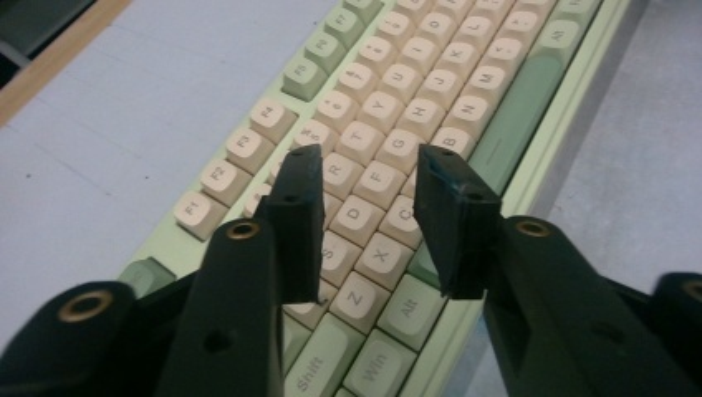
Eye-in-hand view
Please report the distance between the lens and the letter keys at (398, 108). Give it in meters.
0.168 meters.

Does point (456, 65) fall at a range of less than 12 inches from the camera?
yes

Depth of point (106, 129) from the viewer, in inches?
10.2 inches from the camera.

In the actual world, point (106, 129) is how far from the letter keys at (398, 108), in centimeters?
Around 21.9 centimeters, point to point.

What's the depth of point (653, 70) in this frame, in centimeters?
I'd estimate 17.7 centimeters.

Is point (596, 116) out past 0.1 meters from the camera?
yes

